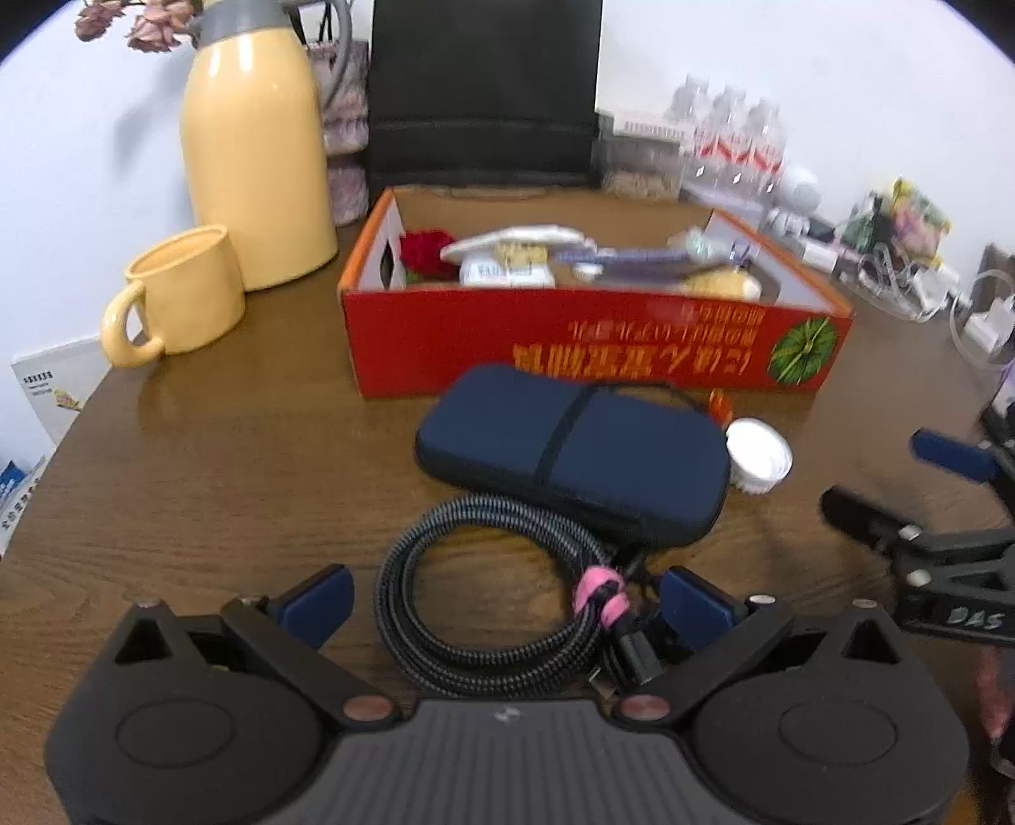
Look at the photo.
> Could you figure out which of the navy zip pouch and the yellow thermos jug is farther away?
yellow thermos jug
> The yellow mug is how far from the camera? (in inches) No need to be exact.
11
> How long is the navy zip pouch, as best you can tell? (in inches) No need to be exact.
6
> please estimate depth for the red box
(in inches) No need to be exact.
10
